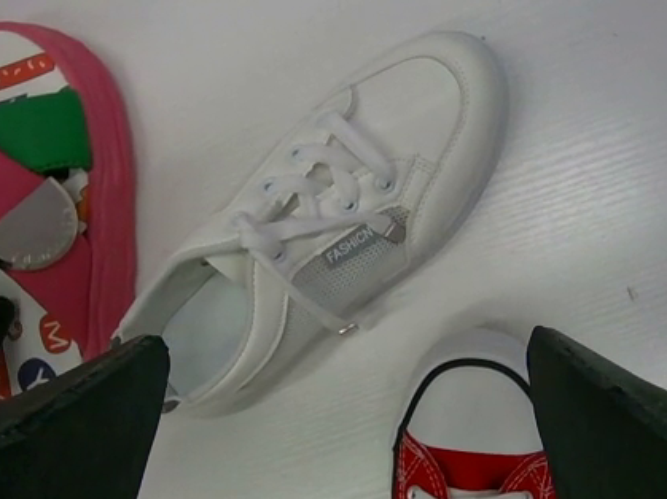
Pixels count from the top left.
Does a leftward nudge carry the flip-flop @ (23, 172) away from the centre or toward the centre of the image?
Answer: away from the centre
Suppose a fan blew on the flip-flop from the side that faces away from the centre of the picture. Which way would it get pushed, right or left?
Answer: right
